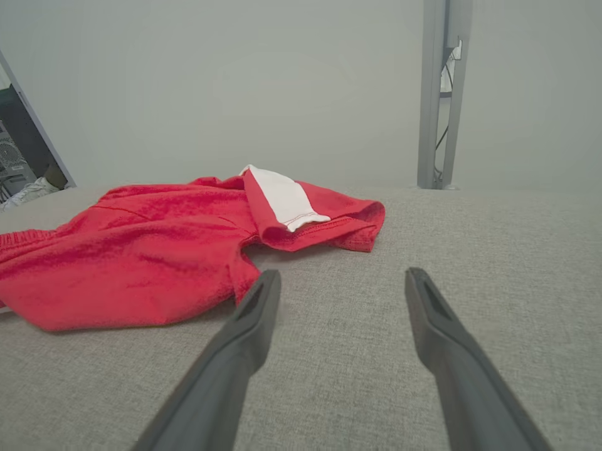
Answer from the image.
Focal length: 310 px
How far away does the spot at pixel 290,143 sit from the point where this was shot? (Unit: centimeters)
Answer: It's roughly 68.0cm from the lens.
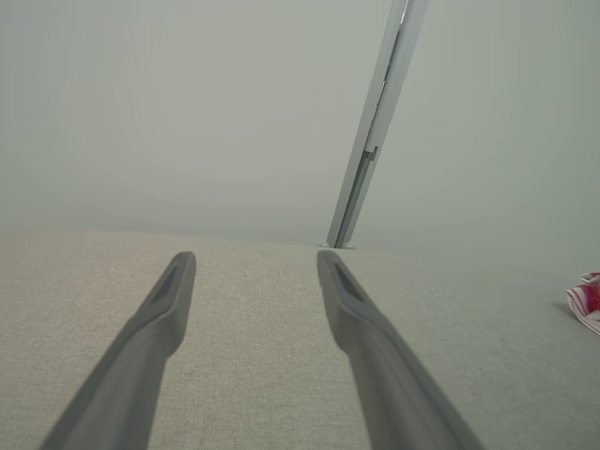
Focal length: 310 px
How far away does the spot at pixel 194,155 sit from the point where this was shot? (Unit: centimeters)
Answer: It's roughly 64.4cm from the lens.
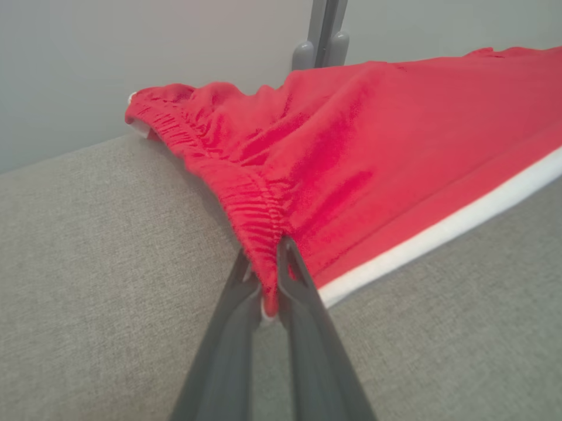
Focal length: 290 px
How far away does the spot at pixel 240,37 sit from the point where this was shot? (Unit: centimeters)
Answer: It's roughly 43.3cm from the lens.
